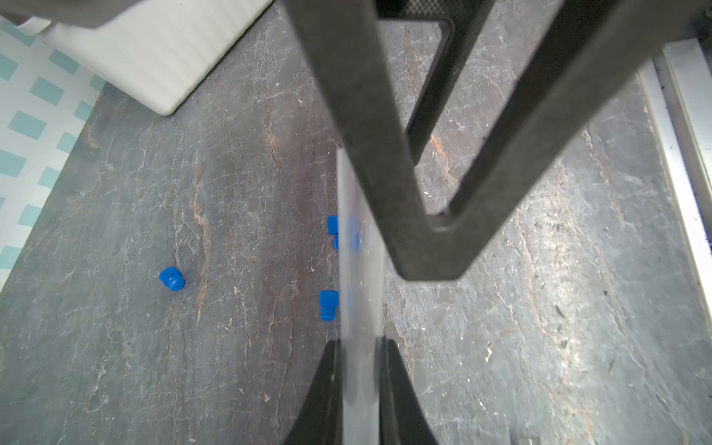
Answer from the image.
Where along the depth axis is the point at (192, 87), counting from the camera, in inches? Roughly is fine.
13 in
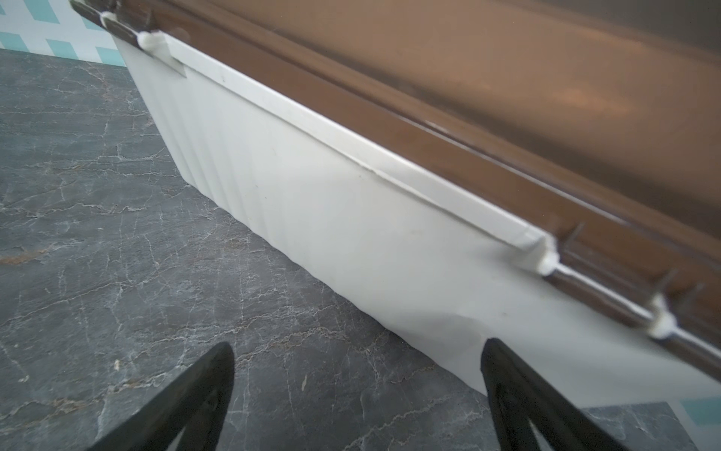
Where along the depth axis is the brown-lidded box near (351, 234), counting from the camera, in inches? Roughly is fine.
5 in
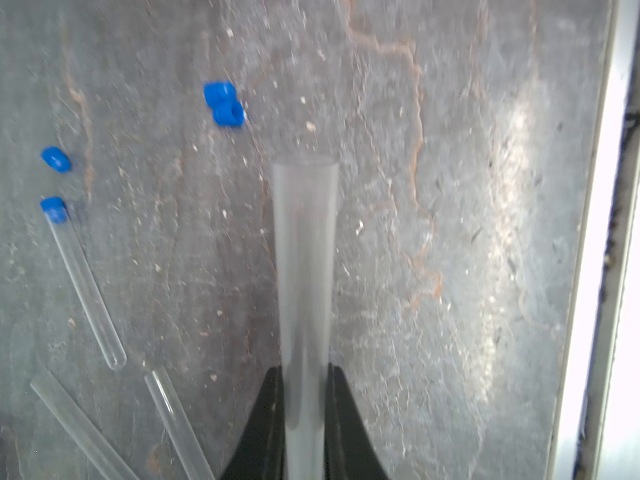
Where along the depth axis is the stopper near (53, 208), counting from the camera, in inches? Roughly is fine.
9 in
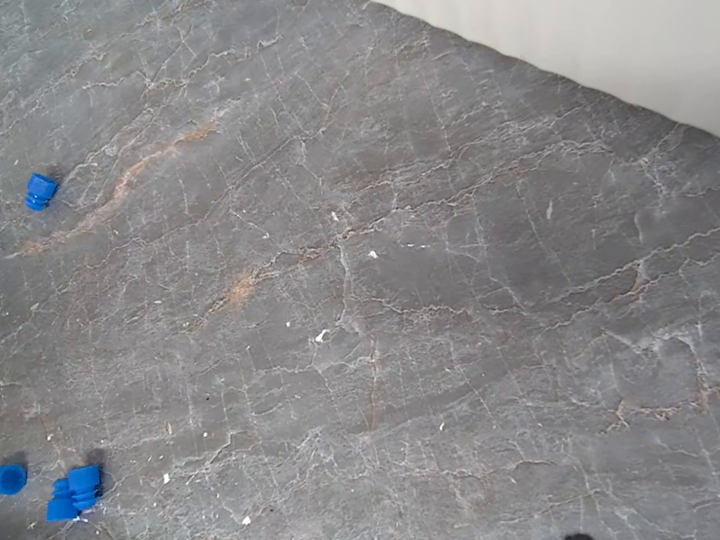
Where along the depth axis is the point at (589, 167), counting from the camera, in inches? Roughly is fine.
10 in
